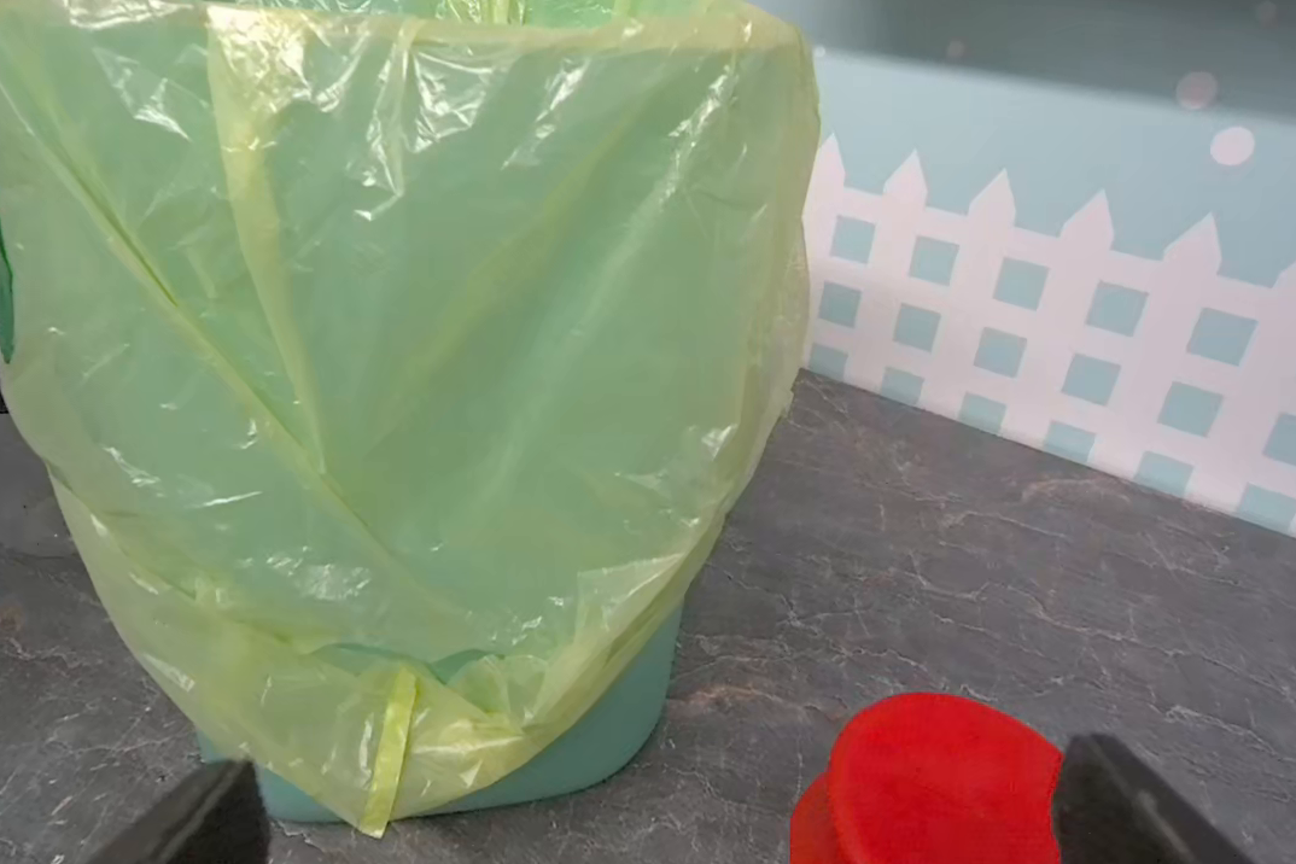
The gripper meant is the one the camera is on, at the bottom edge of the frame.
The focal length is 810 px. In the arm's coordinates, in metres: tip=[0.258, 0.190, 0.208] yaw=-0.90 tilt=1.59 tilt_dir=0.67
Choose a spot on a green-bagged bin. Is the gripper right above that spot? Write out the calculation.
Green-bagged bin: pixel (390, 197)
Going straight down, the gripper lands: below the image
Offset right in the image ≈ -0.056 m
Offset up in the image ≈ 0.099 m
Image right, in the arm's axes = (cos(yaw), sin(yaw)) = (cos(-0.90), sin(-0.90)) = (0.622, -0.783)
Image up, in the arm's axes = (-sin(yaw), cos(yaw)) = (0.783, 0.622)
Move = offset right × image right + offset up × image up = -0.056 × (0.622, -0.783) + 0.099 × (0.783, 0.622) = (0.043, 0.105) m
Goal = tip + move = (0.258, 0.190) + (0.043, 0.105) = (0.301, 0.295) m
Length of the move = √(0.043² + 0.105²) = 0.113 m
Lined up (within 0.02 m)? 0.113 ≥ 0.02, so no
